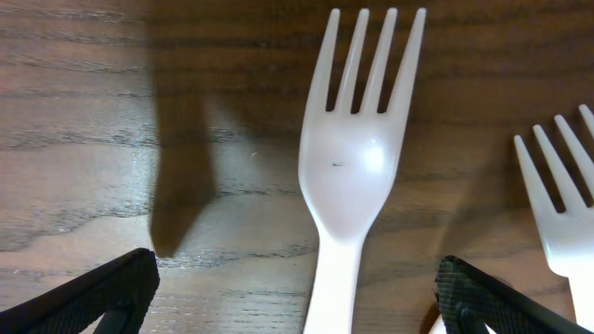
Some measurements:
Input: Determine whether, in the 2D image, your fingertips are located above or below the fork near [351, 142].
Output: below
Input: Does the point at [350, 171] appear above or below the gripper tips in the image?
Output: above
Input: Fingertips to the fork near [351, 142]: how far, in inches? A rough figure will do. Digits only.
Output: 2
